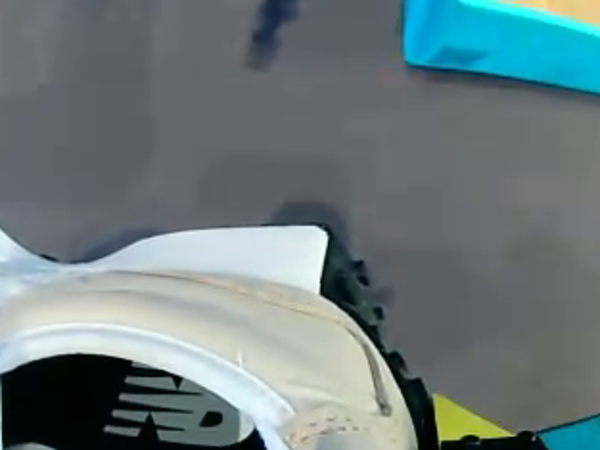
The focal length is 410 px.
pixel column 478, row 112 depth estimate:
0.351 metres
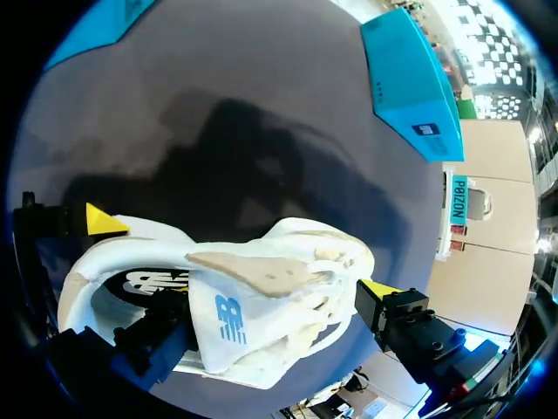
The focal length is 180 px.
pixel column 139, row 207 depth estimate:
0.117 metres
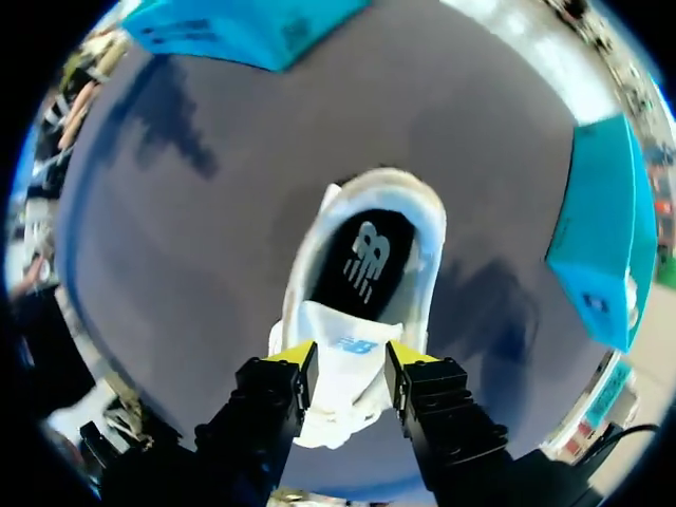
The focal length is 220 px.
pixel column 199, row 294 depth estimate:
0.208 metres
